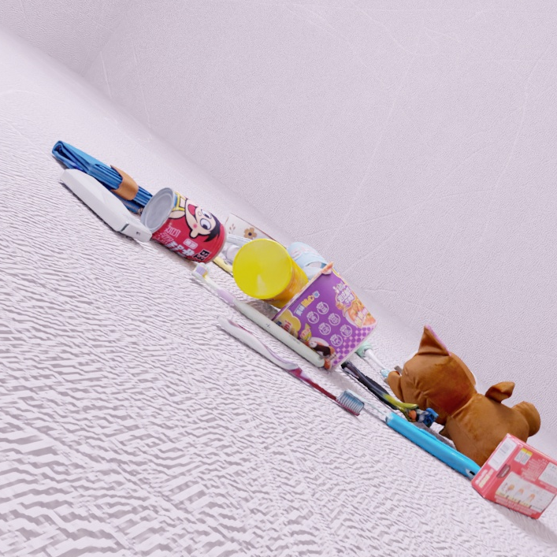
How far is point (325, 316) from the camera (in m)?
0.840
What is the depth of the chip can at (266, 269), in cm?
94.4
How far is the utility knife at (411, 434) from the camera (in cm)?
84.2
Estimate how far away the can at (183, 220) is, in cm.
90.8
